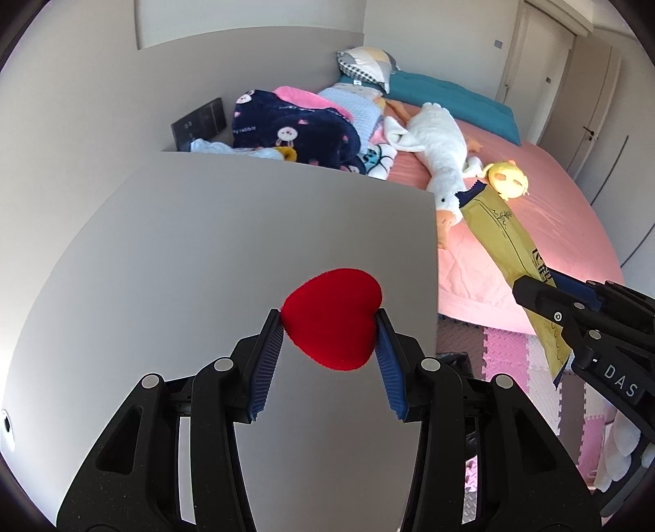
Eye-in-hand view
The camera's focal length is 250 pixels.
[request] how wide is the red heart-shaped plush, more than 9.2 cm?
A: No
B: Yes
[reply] A
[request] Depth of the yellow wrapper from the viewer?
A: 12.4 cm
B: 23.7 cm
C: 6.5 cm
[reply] A
